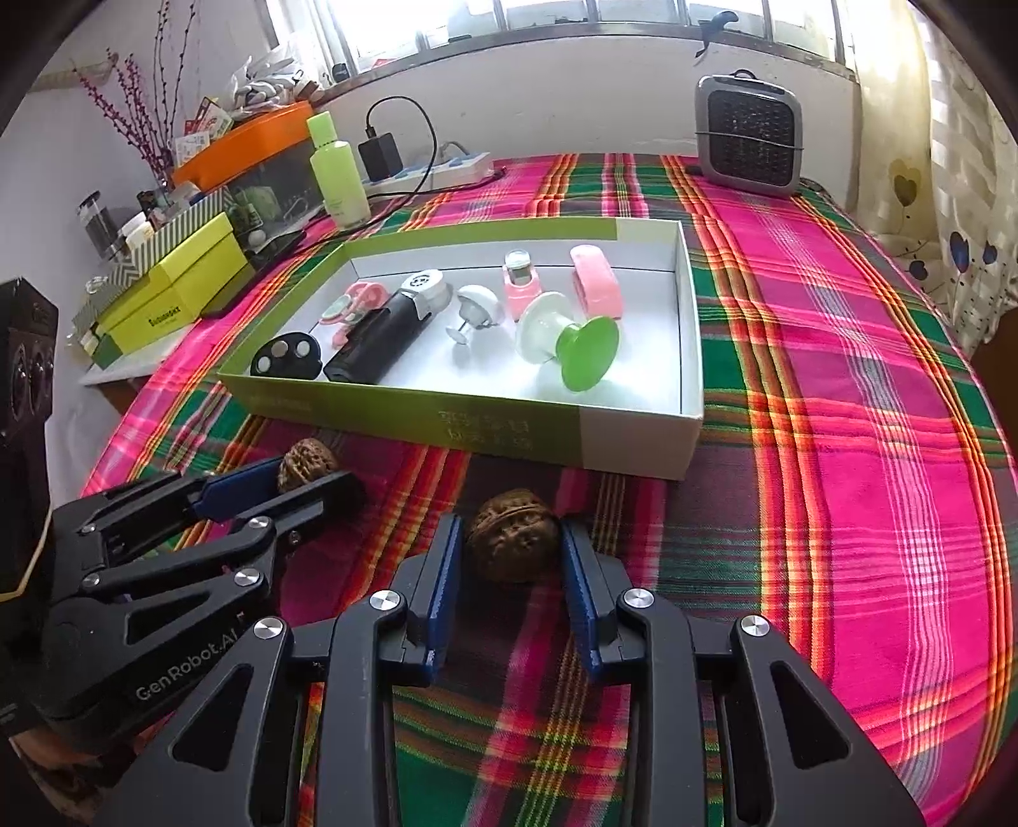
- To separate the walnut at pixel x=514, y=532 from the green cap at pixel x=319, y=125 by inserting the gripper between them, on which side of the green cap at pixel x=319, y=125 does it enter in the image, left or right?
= right
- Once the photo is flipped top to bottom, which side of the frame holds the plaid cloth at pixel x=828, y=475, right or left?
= right
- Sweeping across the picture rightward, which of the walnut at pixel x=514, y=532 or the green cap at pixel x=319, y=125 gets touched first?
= the green cap
